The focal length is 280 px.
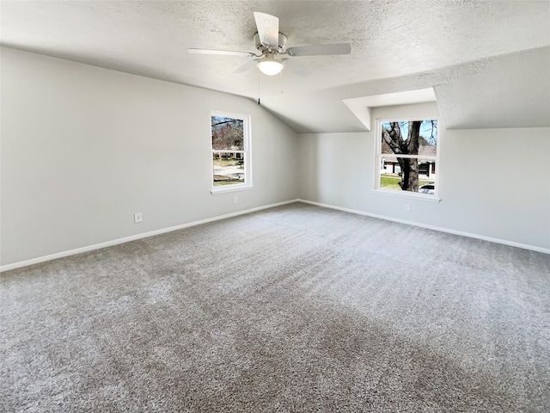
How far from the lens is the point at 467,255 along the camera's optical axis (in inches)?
144

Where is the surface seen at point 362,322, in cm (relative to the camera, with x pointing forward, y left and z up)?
(226, -70, -92)

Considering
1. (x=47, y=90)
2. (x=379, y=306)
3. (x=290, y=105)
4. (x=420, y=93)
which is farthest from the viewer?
(x=290, y=105)

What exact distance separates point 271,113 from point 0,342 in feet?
17.5

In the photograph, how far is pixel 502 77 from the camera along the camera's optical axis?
3.09m

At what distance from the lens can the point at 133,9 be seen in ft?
6.82

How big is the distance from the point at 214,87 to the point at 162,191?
189 centimetres

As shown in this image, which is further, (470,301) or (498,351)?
(470,301)

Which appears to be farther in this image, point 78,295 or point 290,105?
point 290,105

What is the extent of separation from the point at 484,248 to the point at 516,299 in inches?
58.6

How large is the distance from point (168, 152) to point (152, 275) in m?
2.17

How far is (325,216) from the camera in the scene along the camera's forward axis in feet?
18.4

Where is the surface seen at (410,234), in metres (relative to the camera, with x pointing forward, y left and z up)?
(4.48, -2.14, -0.44)

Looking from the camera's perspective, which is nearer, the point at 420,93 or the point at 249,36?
the point at 249,36

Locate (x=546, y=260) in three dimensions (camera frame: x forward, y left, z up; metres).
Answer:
(3.50, -3.34, -0.66)

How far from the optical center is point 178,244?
4.02 metres

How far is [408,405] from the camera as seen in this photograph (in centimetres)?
152

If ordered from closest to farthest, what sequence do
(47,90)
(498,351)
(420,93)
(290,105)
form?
(498,351) → (47,90) → (420,93) → (290,105)

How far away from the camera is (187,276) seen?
304 centimetres

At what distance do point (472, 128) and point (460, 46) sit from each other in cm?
198

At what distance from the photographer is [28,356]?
74.1 inches

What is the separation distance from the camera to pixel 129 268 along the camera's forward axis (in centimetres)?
325

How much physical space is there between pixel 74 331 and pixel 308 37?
3088 millimetres
